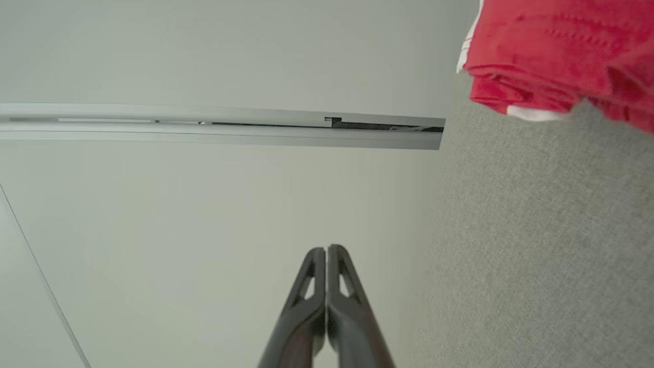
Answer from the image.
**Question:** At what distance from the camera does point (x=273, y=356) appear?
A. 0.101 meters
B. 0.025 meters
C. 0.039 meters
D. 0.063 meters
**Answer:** D. 0.063 meters

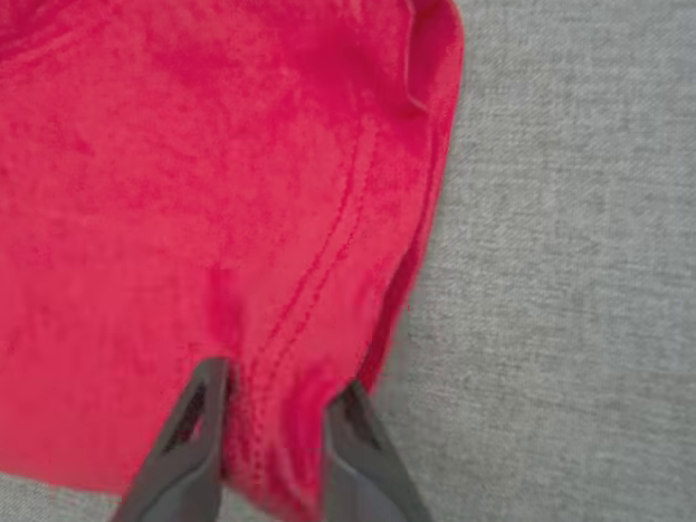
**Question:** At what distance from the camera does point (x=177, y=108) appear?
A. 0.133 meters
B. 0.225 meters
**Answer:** A. 0.133 meters

